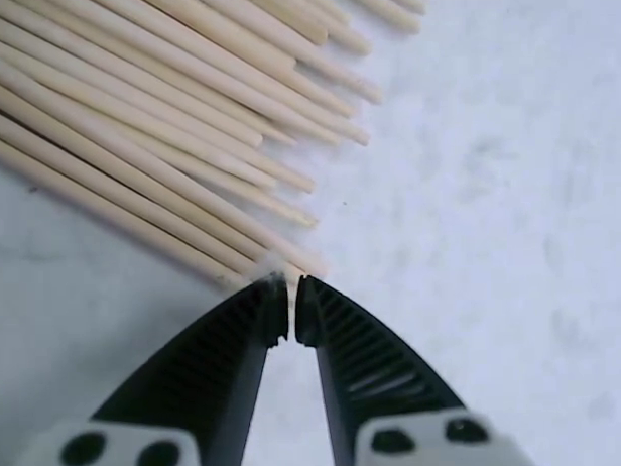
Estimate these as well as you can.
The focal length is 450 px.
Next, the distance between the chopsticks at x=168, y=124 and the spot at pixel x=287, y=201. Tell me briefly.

Approximately 4.4 cm.

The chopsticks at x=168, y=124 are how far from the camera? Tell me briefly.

Looks like 14.2 cm.

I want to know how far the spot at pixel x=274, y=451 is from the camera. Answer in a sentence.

It's roughly 14.8 cm from the lens.

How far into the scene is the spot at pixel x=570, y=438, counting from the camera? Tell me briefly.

About 17.5 cm.

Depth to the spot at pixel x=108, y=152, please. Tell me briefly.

13.7 cm.

